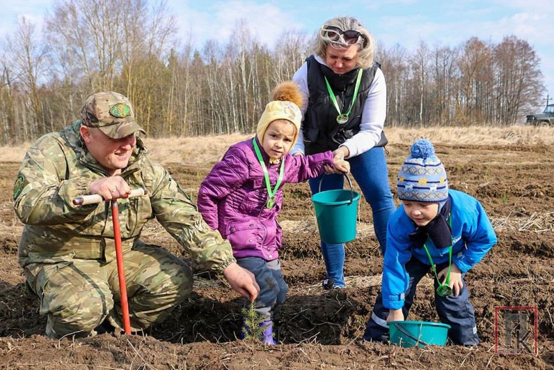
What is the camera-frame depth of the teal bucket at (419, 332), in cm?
215.8
